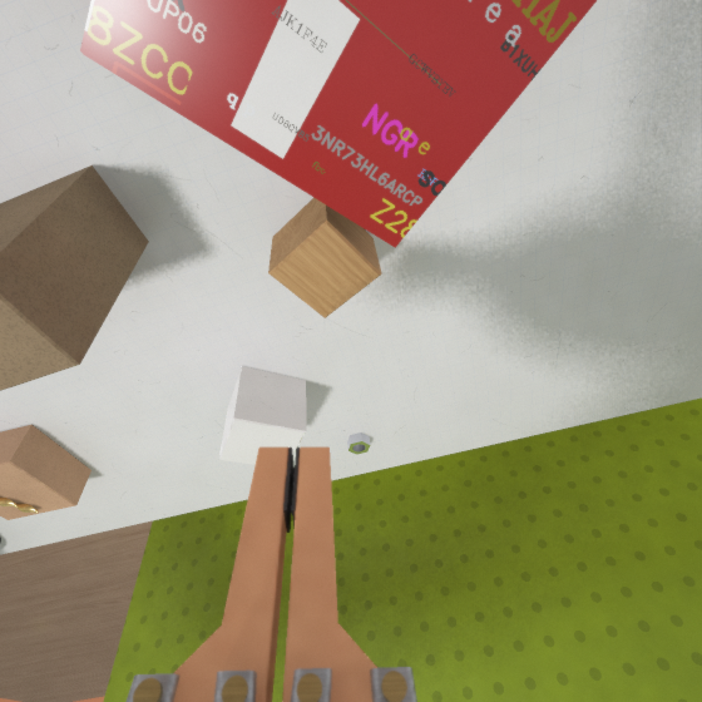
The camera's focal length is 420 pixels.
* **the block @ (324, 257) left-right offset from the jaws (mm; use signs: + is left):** -7
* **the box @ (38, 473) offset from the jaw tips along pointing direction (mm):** 94
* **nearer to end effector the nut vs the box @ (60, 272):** box
